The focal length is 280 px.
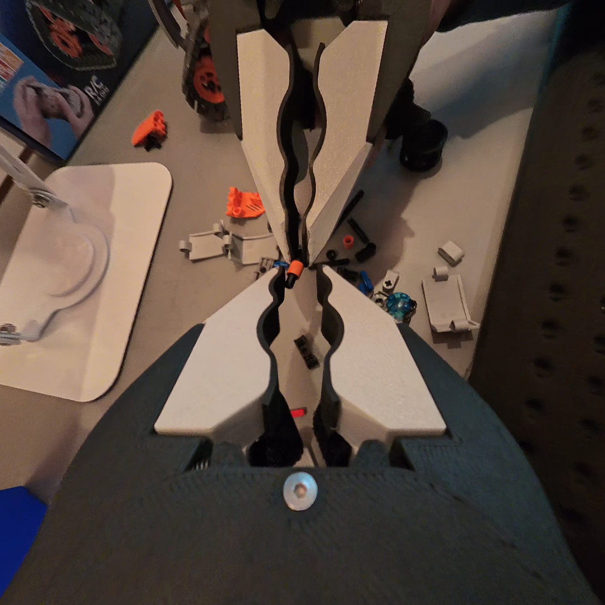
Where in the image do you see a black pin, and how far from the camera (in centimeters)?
[291, 275], 14.5 centimeters

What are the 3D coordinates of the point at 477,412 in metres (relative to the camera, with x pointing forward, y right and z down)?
(0.067, 0.042, 0.026)

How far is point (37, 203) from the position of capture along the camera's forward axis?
0.266 m

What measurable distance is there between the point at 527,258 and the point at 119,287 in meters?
0.307

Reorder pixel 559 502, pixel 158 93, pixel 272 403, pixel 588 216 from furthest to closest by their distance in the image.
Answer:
pixel 158 93 > pixel 588 216 > pixel 559 502 > pixel 272 403

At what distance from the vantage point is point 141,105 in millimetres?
306

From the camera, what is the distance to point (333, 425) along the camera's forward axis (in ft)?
0.245

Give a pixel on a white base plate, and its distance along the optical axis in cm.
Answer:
(78, 282), 24.8 cm

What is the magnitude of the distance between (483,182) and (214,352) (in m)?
0.221

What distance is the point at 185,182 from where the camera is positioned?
0.869 ft

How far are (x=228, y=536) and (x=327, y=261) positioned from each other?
180 mm

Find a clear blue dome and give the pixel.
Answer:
(397,303)

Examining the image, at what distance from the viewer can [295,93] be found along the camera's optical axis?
12.4 centimetres

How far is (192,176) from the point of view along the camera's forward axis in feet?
0.867

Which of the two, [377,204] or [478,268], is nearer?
[478,268]

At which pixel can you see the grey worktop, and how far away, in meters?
(200,167), 0.265 meters

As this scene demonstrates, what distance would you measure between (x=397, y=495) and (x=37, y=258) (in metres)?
0.366

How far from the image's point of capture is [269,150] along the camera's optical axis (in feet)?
0.423

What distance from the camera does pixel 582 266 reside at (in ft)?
0.508

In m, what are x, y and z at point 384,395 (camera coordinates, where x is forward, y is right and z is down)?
(0.071, 0.021, 0.024)

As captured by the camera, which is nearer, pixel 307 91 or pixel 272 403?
pixel 272 403
